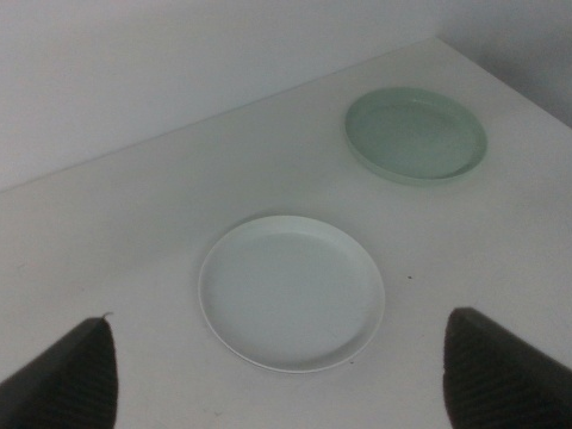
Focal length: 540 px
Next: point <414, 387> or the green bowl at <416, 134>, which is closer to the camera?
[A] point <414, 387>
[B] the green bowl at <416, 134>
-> A
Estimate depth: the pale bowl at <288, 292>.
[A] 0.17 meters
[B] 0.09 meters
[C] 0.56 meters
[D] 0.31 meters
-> C
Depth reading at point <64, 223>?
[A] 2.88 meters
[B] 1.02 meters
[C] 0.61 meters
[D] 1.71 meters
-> C
